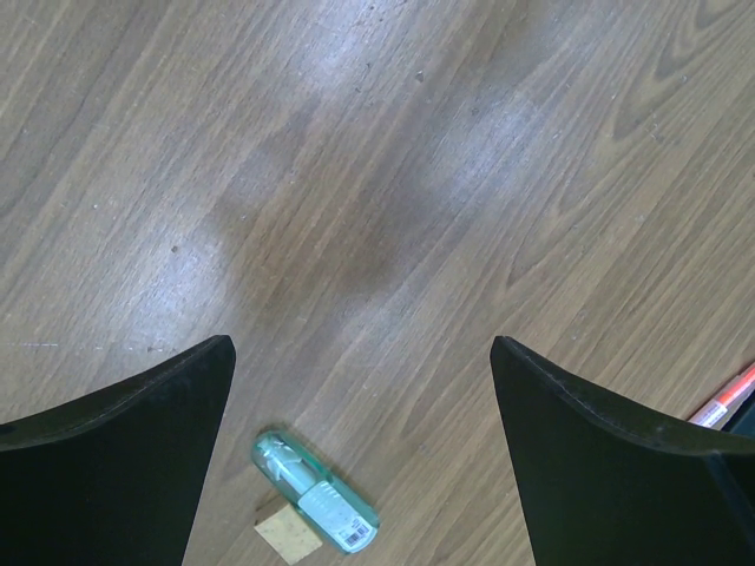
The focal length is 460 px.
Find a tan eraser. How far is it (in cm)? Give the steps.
Location: (278, 524)
Opposite edges: (270, 544), (300, 518)
Size in the image = √((300 - 270)² + (544 - 518)²) = 40 px
Actual size ≈ 2.1 cm
Distance = focal length × actual size / size in the image = 460 × 2.1 / 40 = 24.1 cm
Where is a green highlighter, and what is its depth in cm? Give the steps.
Location: (326, 501)
Opposite edges: (295, 508), (331, 472)
Size in the image = √((331 - 295)² + (508 - 472)²) = 51 px
Actual size ≈ 2.5 cm
Distance = focal length × actual size / size in the image = 460 × 2.5 / 51 = 22.5 cm
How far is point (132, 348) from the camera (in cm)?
21.4
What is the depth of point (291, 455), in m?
0.231
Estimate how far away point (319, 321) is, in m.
0.227
